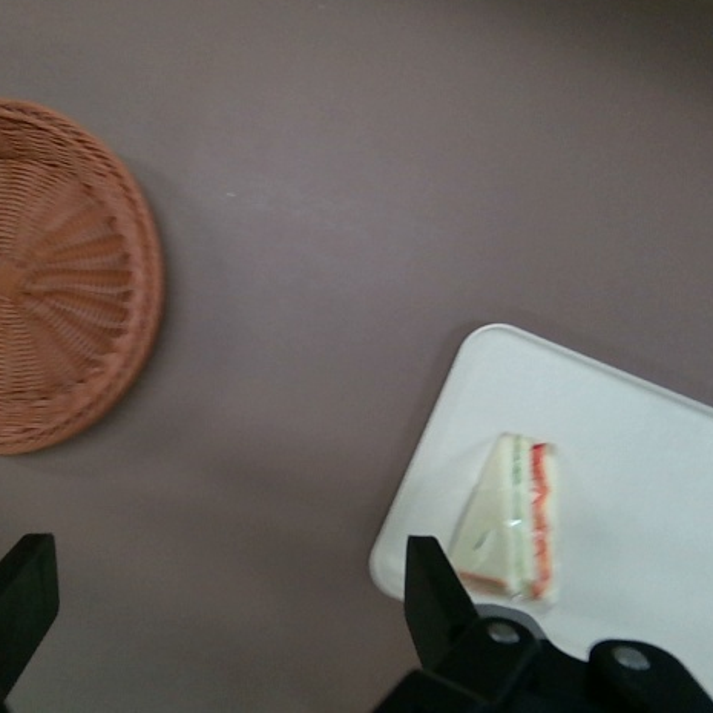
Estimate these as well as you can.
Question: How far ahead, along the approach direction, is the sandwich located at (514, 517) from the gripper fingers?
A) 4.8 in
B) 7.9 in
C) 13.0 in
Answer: C

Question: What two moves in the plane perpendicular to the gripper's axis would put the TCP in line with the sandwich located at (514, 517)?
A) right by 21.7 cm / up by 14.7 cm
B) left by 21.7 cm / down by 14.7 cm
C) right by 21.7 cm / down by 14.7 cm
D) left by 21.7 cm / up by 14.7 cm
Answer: C

